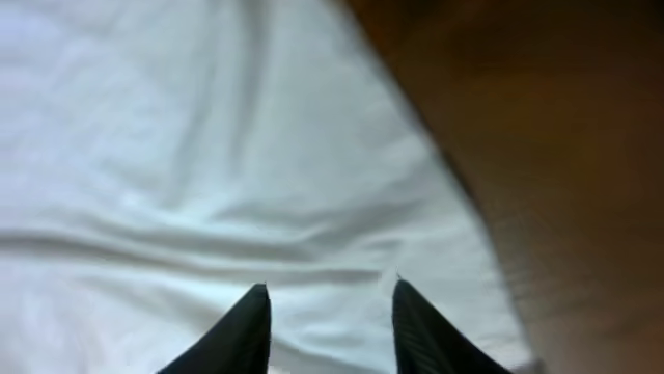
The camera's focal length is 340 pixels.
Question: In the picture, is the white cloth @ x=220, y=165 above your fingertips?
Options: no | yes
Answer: yes

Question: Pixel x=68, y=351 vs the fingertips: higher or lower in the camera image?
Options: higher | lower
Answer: lower

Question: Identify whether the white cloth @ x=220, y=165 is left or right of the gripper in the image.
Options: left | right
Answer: left

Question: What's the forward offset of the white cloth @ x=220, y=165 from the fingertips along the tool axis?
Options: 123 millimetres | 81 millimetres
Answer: 123 millimetres

